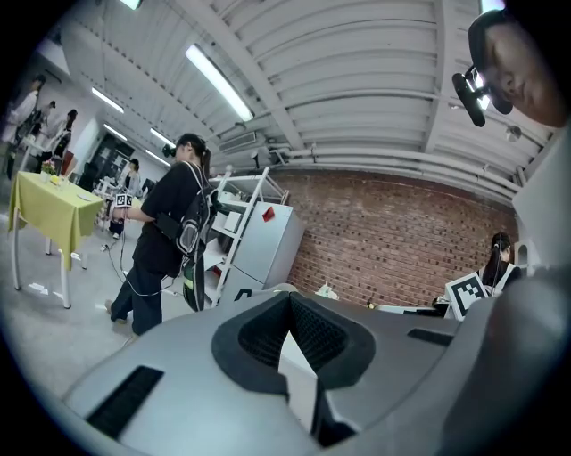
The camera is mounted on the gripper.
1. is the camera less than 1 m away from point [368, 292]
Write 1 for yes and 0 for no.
0
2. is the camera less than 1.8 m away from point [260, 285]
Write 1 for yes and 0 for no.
1
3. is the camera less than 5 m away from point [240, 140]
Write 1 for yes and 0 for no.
1
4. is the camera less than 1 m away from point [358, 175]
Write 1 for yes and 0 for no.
0
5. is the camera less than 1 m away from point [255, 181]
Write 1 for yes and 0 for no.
0
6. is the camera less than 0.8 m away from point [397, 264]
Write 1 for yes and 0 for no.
0
